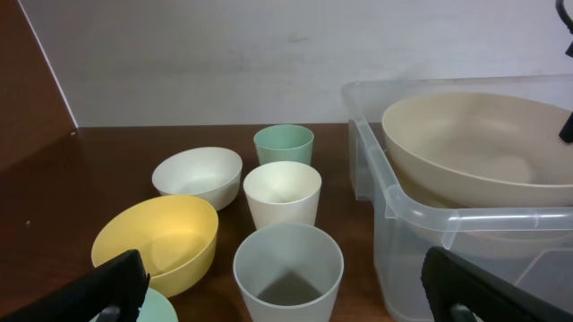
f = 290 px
(1) the move, not forward, that aims the claw at the container located at (535, 269) (centimetres)? Return JSON. Count right and down as positive.
Solution: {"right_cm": 17.1, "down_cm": 8.2}
(2) Should the end effector go left or right so it's aligned with the bowl located at (166, 227)? Return JSON.
Solution: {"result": "left"}
(3) From the wrist camera view, how far is the white cup located at (281, 184) from the fingertips (centimetres)? Return JSON.
Solution: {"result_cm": 23.6}
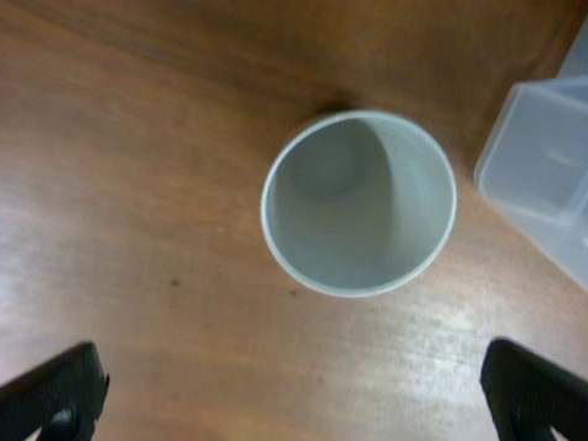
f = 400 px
(4) Should the end effector go left or right so it's aligned with the cup located at (360, 196)? Return JSON.
Solution: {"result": "right"}
